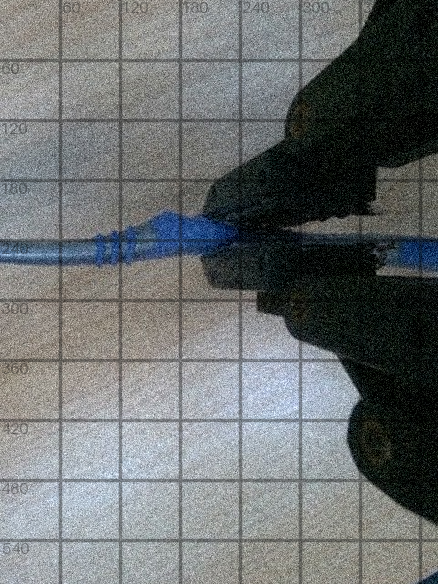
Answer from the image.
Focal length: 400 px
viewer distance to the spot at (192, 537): 140mm
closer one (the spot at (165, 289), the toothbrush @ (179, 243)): the toothbrush @ (179, 243)
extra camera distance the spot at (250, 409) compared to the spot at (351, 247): 61mm
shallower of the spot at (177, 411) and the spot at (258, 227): the spot at (258, 227)
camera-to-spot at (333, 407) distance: 144mm
